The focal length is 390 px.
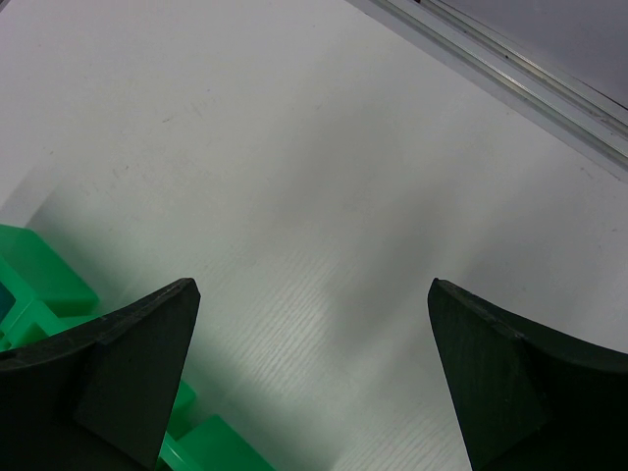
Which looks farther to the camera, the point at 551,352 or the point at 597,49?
the point at 597,49

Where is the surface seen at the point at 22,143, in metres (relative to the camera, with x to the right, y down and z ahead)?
(-0.282, -0.088, 0.373)

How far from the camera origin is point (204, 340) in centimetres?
30.7

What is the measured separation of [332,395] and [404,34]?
30.7 cm

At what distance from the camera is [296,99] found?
0.325 m

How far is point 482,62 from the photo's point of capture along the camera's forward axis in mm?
319

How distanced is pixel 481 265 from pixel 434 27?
214mm

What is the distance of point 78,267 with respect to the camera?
34.0 cm

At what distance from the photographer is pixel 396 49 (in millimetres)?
315

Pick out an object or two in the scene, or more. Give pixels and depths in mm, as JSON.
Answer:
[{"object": "rack", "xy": [39, 285], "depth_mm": 277}, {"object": "metal rail", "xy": [510, 88], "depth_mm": 316}]

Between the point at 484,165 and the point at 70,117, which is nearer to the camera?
the point at 484,165

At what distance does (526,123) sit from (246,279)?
244 millimetres

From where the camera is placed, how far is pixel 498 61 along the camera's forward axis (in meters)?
0.321

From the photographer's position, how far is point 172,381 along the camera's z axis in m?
0.124

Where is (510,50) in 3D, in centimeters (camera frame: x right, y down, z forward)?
(17.6, -16.2, 33.7)

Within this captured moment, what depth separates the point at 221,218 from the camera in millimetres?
321

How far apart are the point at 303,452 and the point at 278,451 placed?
1.9cm

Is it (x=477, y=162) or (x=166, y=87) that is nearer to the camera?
(x=477, y=162)
